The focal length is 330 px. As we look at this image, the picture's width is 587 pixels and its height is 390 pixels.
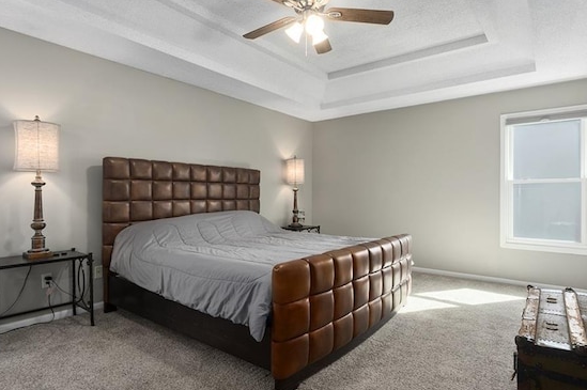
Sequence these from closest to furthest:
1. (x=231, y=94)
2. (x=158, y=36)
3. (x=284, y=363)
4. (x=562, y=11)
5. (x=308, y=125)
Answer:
(x=284, y=363)
(x=562, y=11)
(x=158, y=36)
(x=231, y=94)
(x=308, y=125)

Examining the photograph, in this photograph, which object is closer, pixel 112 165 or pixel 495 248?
pixel 112 165

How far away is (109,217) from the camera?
3214 millimetres

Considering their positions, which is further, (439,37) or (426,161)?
(426,161)

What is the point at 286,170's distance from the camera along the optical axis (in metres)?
5.33

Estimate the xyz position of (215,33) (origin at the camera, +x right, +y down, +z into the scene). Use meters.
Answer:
(-0.75, -1.57, 3.32)

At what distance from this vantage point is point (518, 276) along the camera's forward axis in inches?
156

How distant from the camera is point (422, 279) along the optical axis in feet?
14.0

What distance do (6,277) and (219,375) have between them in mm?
2063

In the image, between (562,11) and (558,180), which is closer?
(562,11)

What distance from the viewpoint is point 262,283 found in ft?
6.28

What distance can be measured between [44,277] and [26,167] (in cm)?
99

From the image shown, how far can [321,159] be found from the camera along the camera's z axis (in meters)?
5.85

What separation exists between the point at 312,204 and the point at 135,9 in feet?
12.9

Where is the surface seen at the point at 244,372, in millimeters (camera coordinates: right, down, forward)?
(-305, 1113, 2066)

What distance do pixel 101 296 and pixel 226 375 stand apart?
1928 mm

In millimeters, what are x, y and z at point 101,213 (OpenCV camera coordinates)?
(-1873, 182, 3320)

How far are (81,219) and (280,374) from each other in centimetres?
250

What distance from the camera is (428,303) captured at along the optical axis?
332cm

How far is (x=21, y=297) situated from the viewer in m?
2.84

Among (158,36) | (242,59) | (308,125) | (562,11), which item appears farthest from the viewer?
(308,125)

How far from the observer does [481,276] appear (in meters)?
4.20

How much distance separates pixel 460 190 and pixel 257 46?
10.3 feet
